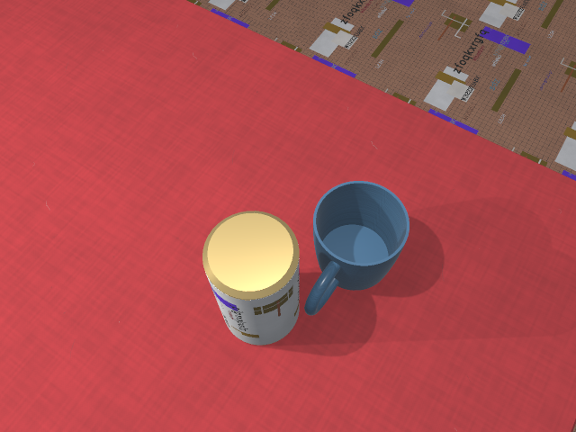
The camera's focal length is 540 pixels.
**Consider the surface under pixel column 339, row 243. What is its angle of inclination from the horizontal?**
0°

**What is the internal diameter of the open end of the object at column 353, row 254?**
2.9 in

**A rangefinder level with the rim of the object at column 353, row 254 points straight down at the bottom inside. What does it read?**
2.6 in

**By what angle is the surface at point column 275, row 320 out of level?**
90°

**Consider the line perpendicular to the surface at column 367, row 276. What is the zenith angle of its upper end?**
86°

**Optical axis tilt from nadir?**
28°

